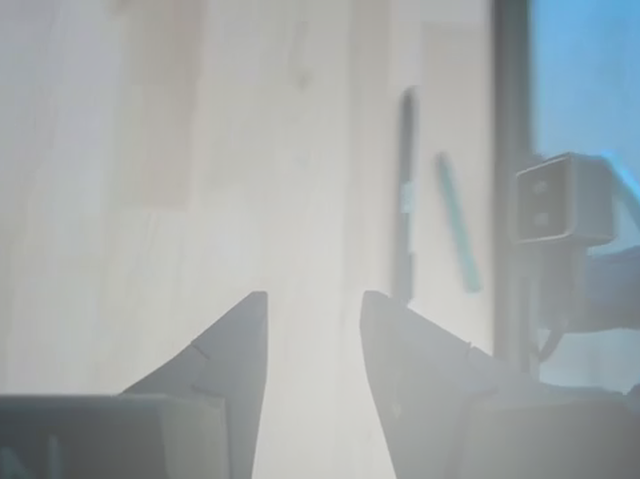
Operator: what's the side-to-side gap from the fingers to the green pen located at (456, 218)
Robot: 10.2 centimetres right
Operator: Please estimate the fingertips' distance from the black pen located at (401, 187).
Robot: 17.9 centimetres
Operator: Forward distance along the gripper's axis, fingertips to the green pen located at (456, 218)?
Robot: 16.0 centimetres
